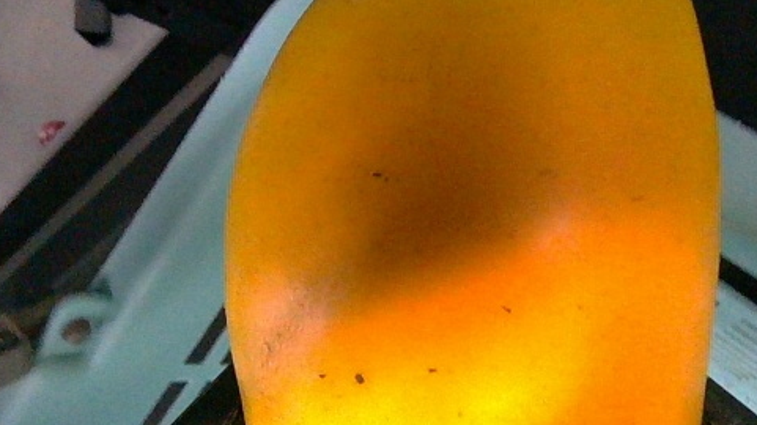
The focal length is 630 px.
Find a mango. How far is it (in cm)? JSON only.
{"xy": [471, 263], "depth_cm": 6.3}
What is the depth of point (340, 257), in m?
0.066
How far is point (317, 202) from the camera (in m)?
0.068
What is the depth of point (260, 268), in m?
0.072
